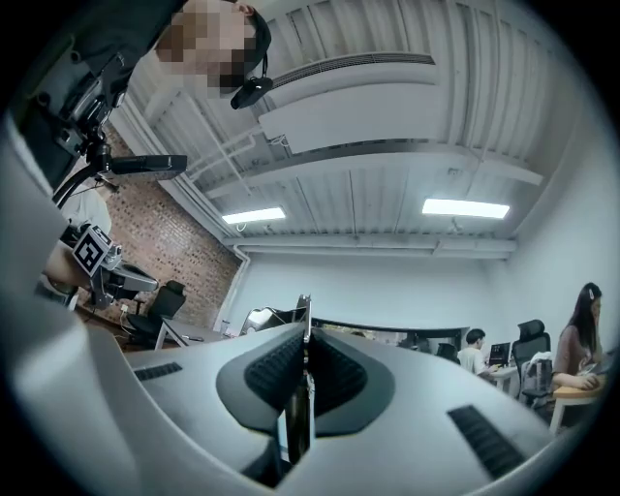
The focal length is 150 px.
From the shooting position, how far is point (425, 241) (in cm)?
166.5

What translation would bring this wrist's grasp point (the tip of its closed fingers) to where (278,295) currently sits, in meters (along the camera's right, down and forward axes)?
(-0.606, 0.906, 2.529)

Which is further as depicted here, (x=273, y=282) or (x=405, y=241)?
(x=273, y=282)

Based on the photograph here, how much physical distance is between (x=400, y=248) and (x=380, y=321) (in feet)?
3.764

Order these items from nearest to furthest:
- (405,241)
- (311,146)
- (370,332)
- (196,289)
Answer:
1. (311,146)
2. (405,241)
3. (370,332)
4. (196,289)

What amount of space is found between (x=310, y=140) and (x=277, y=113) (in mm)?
382

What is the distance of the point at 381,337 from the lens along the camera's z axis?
1.935 m

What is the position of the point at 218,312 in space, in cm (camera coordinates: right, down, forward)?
(-198.2, 143.8, 264.8)

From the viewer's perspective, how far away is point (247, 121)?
1.246 metres

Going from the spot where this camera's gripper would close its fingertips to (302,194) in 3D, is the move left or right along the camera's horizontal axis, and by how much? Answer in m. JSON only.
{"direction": "left", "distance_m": 0.113}

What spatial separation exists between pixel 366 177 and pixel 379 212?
2.052ft

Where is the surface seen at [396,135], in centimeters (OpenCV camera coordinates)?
(71.9, -92.5, 93.5)

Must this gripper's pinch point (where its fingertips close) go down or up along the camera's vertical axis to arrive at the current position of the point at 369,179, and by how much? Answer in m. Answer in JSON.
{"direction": "up", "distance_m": 0.876}

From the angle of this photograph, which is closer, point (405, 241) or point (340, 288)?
point (405, 241)

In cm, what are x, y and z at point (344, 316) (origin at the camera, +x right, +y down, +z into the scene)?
(54.0, 113.9, 216.4)

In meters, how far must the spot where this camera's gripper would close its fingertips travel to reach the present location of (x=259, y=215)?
1.917

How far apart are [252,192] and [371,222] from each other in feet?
6.558

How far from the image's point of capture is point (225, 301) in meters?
2.589

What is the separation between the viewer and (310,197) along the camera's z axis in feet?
6.937

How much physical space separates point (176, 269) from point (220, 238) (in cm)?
107.2

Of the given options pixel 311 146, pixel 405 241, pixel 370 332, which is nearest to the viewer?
pixel 311 146

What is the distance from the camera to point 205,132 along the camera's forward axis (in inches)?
53.25

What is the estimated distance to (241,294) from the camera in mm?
2783

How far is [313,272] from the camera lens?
2.718m

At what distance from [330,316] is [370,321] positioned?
0.636 m

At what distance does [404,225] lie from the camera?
209.9 centimetres

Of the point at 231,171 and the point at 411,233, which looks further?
the point at 411,233
